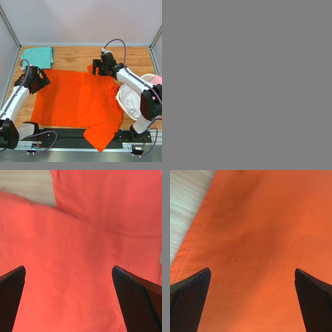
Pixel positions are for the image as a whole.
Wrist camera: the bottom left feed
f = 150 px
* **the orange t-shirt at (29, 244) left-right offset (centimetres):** left 8
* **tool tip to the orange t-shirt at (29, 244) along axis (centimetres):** 11
